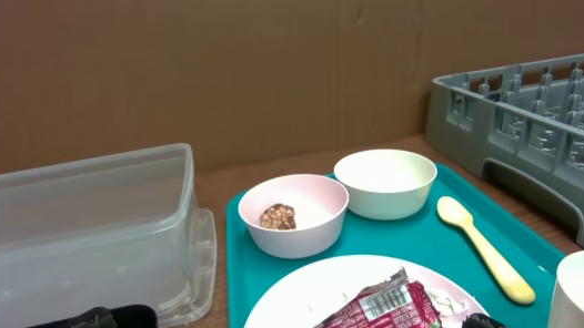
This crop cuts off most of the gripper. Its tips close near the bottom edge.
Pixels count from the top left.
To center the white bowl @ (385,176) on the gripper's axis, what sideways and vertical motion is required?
126mm right / 109mm down
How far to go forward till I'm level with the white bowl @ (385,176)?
370mm
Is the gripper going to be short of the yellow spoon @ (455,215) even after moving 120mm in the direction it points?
yes
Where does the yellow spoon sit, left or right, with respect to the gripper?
right
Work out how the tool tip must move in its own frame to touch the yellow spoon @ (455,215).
179mm right / 114mm down / 271mm forward
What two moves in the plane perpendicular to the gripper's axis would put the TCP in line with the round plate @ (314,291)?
22mm right / 134mm down
